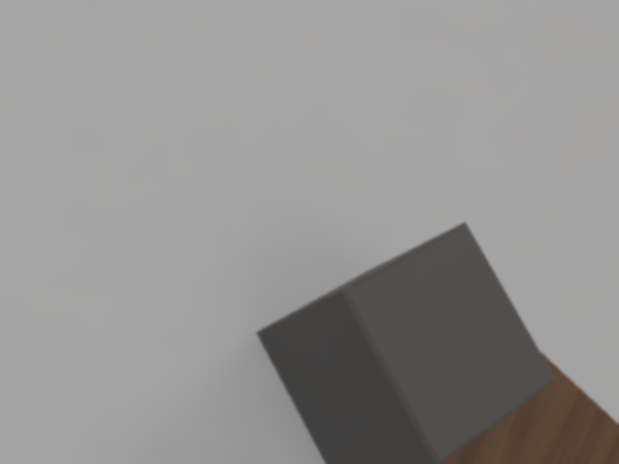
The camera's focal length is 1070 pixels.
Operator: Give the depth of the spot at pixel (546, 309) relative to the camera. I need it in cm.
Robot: 26.2 cm or so.
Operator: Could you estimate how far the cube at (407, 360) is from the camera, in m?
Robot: That's 0.195 m.
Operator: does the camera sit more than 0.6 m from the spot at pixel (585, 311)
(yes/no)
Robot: No.
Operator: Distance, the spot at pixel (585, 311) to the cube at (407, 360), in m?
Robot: Approximately 0.088 m.
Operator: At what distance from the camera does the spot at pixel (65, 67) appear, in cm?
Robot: Roughly 21.6 cm from the viewpoint.
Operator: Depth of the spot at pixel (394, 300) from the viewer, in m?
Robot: 0.197 m.
